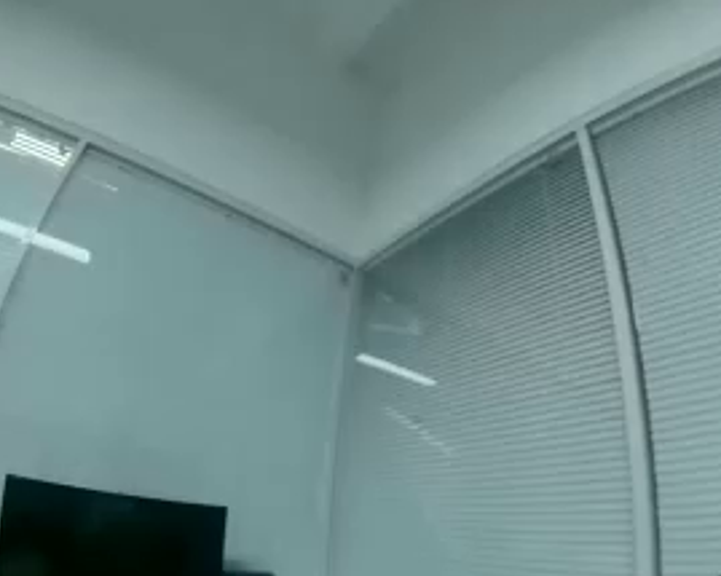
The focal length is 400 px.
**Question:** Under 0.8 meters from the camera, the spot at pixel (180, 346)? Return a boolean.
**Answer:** false

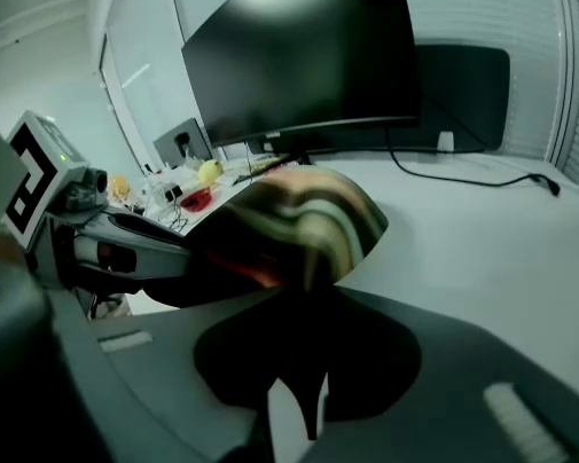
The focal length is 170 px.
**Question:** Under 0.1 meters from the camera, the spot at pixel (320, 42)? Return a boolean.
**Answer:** false

